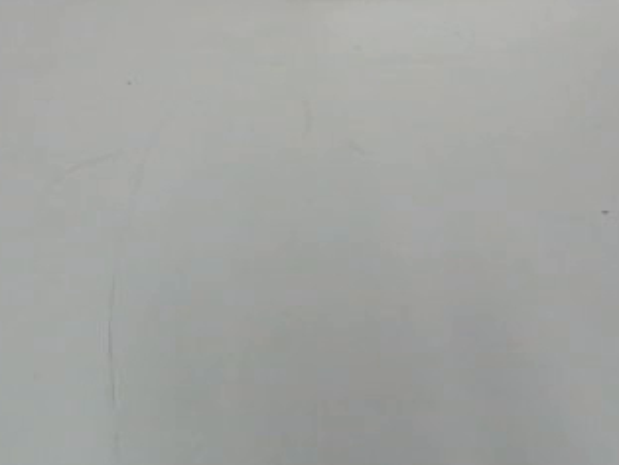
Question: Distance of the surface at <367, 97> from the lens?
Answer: 0.498 m

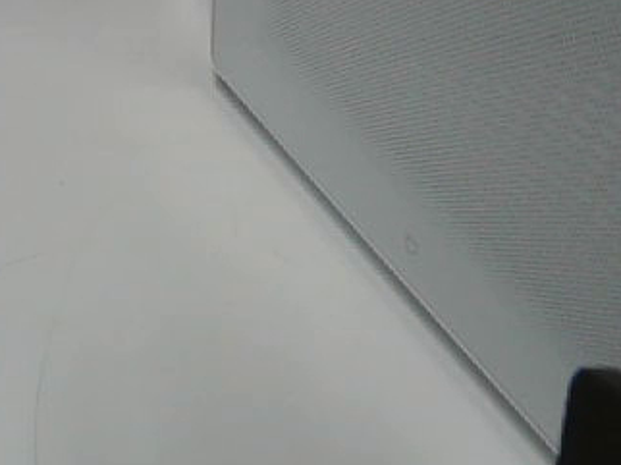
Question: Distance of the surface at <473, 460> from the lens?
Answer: 0.414 m

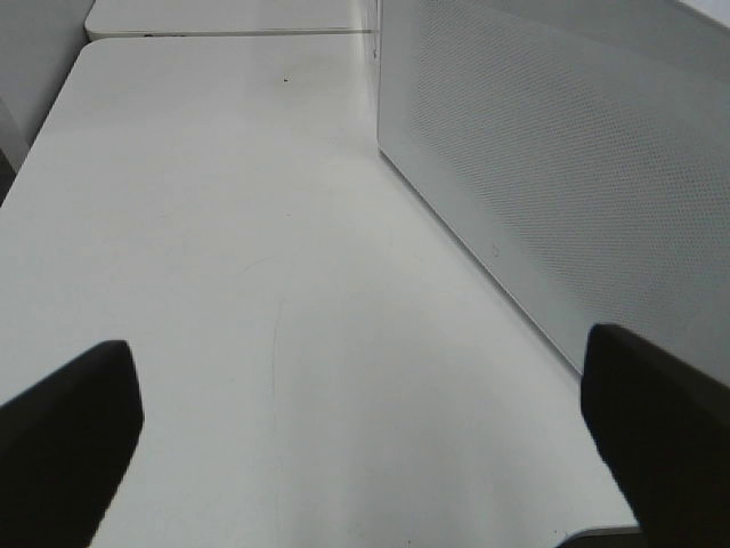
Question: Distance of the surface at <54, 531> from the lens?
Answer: 0.090 m

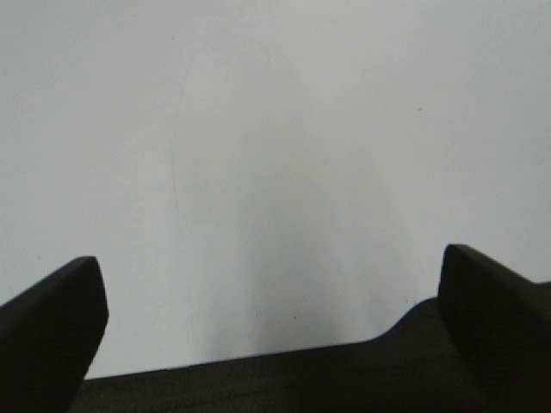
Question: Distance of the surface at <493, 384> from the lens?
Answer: 0.099 m

